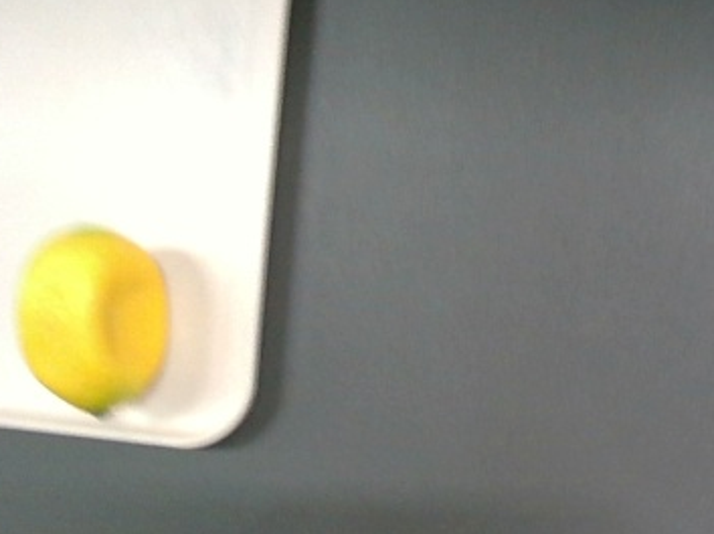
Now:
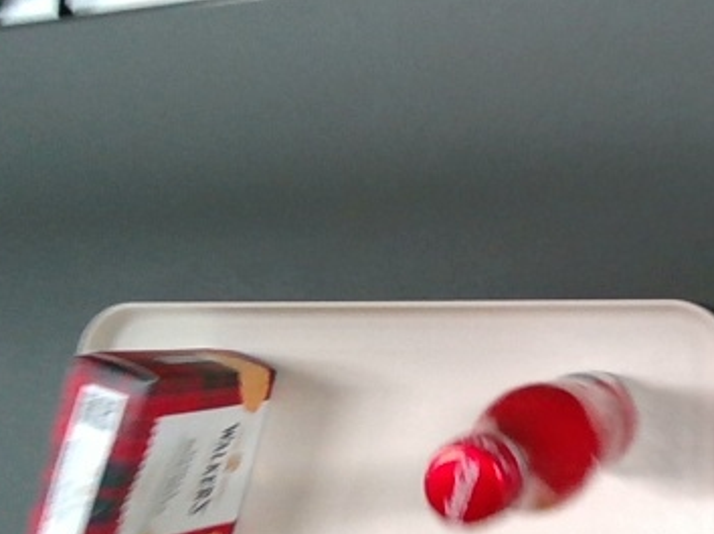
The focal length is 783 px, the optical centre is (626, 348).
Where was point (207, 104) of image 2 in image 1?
out of view
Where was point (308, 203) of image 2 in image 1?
out of view
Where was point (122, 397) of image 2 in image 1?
out of view
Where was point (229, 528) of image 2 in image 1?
out of view
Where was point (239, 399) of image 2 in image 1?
out of view
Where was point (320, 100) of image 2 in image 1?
out of view
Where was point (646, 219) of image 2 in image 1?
out of view
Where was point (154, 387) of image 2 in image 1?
out of view
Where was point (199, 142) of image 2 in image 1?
out of view
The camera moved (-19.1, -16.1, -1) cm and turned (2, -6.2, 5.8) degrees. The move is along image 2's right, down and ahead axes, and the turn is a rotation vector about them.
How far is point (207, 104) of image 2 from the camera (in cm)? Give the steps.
Same point in image 1: out of view, so can't triangulate
Depth: about 44.4 cm
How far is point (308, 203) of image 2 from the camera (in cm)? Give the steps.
Same point in image 1: out of view, so can't triangulate
Depth: about 43.6 cm
